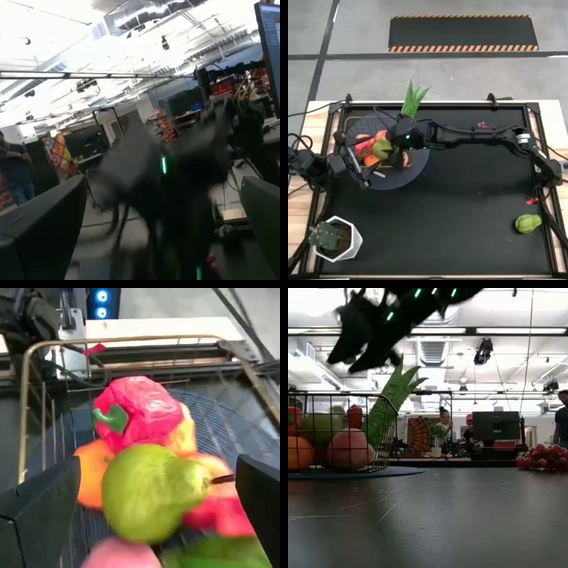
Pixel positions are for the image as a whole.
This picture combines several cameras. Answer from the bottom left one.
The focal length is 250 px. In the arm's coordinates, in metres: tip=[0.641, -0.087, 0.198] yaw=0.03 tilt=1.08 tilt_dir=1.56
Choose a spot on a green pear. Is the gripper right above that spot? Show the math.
Green pear: pixel (152, 491)
Spot straight below the gripper: (146, 526)
Error right in the picture ~ 0.004 m
Error up in the picture ~ 0.018 m
Picture right, in the arm's axes = (cos(yaw), sin(yaw)) = (cos(0.03), sin(0.03)) = (1.000, 0.030)
Picture up, in the arm's axes = (-sin(yaw), cos(yaw)) = (-0.030, 1.000)
Move = error right * picture right + error up * picture up = 0.004 * (1.000, 0.030) + 0.018 * (-0.030, 1.000) = (0.003, 0.018) m
New position = tip + move = (0.641, -0.087) + (0.003, 0.018) = (0.644, -0.069) m
Distance to move = sqrt(0.003**2 + 0.018**2) = 0.018 m
Lined up (within 0.02 m)? 0.018 < 0.02, so yes
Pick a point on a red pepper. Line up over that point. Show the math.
Red pepper: pixel (141, 412)
Spot straight below the gripper: (146, 526)
Error right in the picture ~ -0.006 m
Error up in the picture ~ 0.077 m
Picture right, in the arm's axes = (cos(yaw), sin(yaw)) = (cos(0.03), sin(0.03)) = (1.000, 0.030)
Picture up, in the arm's axes = (-sin(yaw), cos(yaw)) = (-0.030, 1.000)
Move = error right * picture right + error up * picture up = -0.006 * (1.000, 0.030) + 0.077 * (-0.030, 1.000) = (-0.008, 0.077) m
New position = tip + move = (0.641, -0.087) + (-0.008, 0.077) = (0.633, -0.010) m
Distance to move = sqrt((-0.008)**2 + 0.077**2) = 0.077 m
Lined up to begin with (within 0.02 m)? 0.077 >= 0.02, so no
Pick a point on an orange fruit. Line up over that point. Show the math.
Orange fruit: pixel (92, 475)
Spot straight below the gripper: (146, 526)
Error right in the picture ~ -0.042 m
Error up in the picture ~ 0.054 m
Picture right, in the arm's axes = (cos(yaw), sin(yaw)) = (cos(0.03), sin(0.03)) = (1.000, 0.030)
Picture up, in the arm's axes = (-sin(yaw), cos(yaw)) = (-0.030, 1.000)
Move = error right * picture right + error up * picture up = -0.042 * (1.000, 0.030) + 0.054 * (-0.030, 1.000) = (-0.044, 0.053) m
New position = tip + move = (0.641, -0.087) + (-0.044, 0.053) = (0.597, -0.034) m
Distance to move = sqrt((-0.044)**2 + 0.053**2) = 0.069 m
Lined up to begin with (within 0.02 m)? 0.069 >= 0.02, so no
